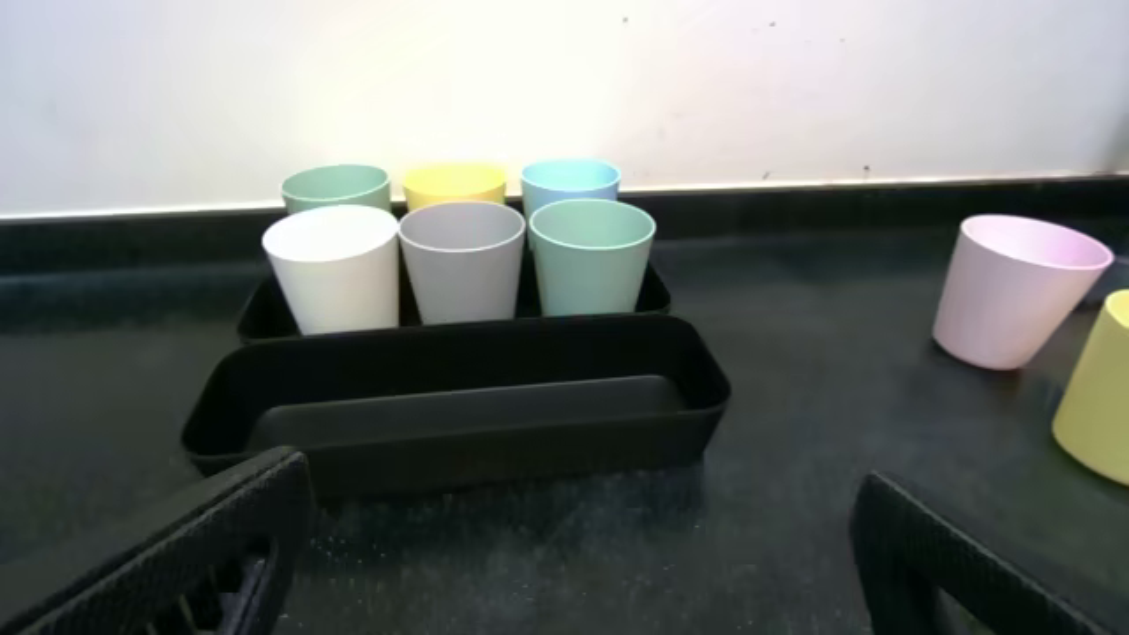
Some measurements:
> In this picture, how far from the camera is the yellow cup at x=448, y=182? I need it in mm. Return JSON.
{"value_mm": 473}
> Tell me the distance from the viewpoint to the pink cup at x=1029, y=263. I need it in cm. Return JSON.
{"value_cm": 34.7}
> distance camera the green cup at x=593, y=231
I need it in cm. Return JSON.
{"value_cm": 41.4}
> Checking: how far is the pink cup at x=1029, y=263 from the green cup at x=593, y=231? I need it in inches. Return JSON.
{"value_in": 10.8}
